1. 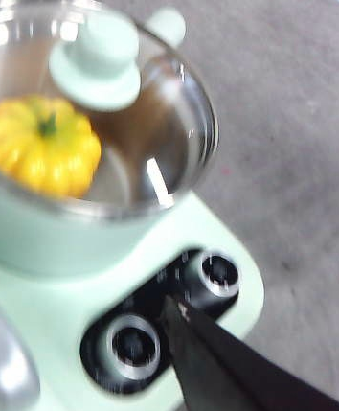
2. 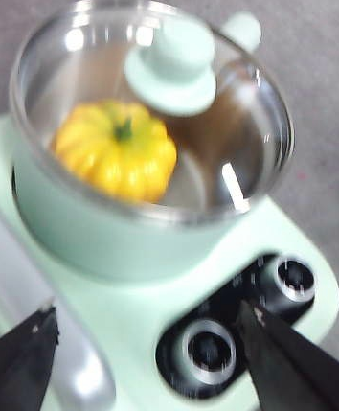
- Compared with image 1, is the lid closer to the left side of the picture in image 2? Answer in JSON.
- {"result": "no"}
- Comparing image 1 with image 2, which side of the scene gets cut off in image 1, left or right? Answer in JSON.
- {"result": "left"}
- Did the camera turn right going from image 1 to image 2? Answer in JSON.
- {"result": "no"}
